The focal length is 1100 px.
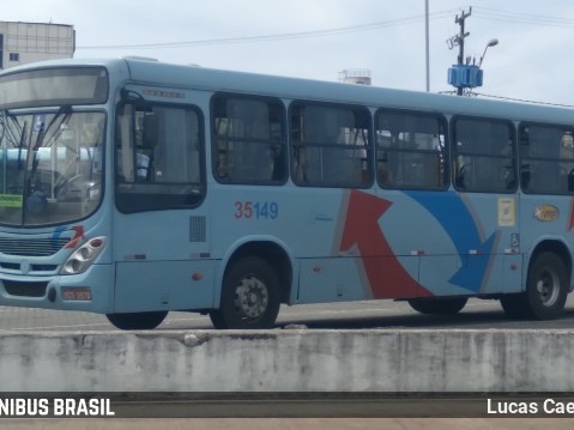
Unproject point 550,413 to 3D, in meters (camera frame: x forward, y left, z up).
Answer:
(9.65, -2.32, -1.75)

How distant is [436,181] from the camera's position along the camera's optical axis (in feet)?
52.5

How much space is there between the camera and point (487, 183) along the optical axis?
1672 centimetres

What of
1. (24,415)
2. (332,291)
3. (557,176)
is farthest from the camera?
(557,176)

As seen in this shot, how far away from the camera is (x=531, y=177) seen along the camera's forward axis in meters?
17.3

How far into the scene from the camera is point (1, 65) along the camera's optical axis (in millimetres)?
79131

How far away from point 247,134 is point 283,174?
75cm

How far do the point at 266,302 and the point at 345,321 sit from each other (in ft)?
13.4

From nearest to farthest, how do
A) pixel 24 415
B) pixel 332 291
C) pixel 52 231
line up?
pixel 24 415, pixel 52 231, pixel 332 291

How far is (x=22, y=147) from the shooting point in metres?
12.8

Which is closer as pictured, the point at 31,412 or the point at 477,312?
the point at 31,412

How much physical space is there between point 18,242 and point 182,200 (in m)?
1.92

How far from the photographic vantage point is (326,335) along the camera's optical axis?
32.6 ft

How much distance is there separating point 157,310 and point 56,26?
232ft

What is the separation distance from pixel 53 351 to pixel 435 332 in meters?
3.43

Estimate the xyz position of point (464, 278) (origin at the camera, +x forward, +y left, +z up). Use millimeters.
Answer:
(16264, -2624, -940)

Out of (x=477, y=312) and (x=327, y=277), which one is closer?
(x=327, y=277)

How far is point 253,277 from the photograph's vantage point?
1365 centimetres

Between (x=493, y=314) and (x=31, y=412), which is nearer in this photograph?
(x=31, y=412)

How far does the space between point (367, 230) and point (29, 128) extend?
4797 mm

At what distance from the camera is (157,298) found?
41.5 feet

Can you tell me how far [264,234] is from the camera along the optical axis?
1379 centimetres

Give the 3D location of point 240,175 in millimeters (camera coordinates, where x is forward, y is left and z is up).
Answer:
(13590, 574, 486)
